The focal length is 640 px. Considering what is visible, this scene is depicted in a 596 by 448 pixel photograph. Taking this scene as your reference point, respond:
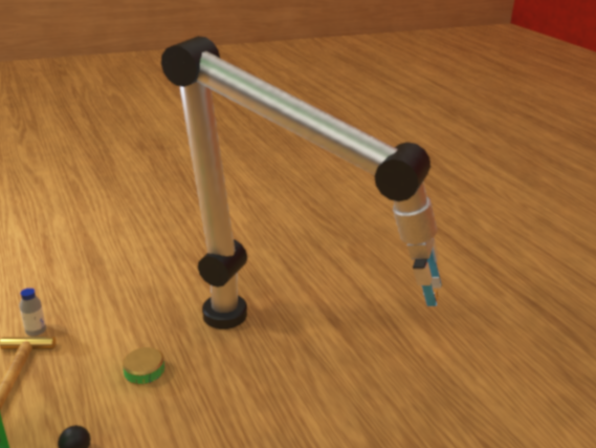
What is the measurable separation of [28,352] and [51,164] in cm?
102.6

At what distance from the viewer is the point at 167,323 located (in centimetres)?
156.7

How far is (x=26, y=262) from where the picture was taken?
1781 millimetres

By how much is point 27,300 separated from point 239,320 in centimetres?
46.9

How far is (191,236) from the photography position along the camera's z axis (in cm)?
191.5

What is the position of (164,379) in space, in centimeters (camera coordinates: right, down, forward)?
(-28.3, 33.1, 140.6)

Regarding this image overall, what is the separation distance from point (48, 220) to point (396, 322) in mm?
1089

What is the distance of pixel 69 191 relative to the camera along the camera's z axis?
84.33 inches

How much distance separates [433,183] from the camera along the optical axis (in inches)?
89.27

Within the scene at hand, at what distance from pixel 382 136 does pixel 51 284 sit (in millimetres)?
1445

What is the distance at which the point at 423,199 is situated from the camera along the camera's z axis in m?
1.169

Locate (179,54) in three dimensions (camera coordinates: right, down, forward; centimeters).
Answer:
(-22.6, -32.6, 125.3)

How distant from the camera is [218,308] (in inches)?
60.90

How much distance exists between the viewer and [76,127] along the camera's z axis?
8.578 ft
